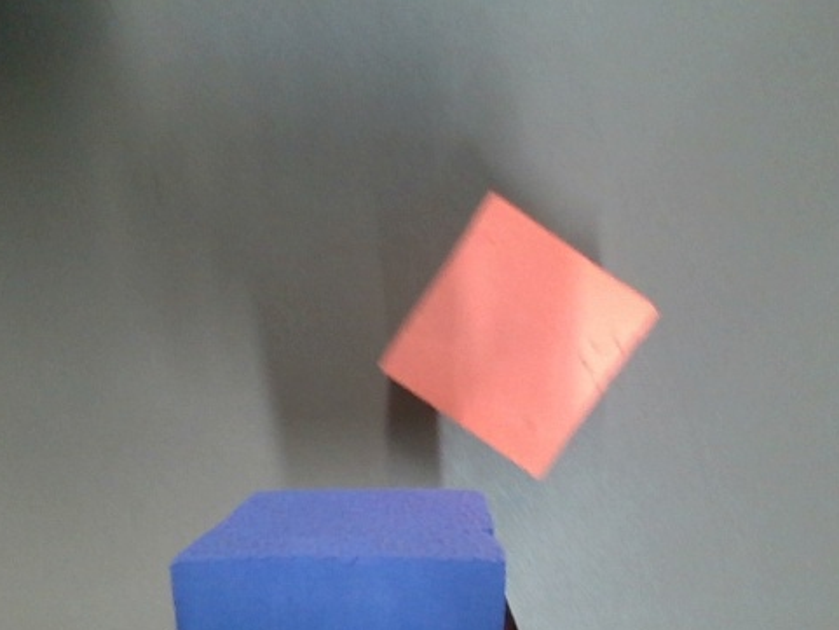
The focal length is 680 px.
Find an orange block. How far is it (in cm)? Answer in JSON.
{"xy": [524, 330], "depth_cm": 19.9}
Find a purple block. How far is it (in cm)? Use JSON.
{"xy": [341, 613], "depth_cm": 11.6}
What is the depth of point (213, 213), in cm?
25.9
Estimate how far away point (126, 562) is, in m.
0.276
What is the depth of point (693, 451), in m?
0.261
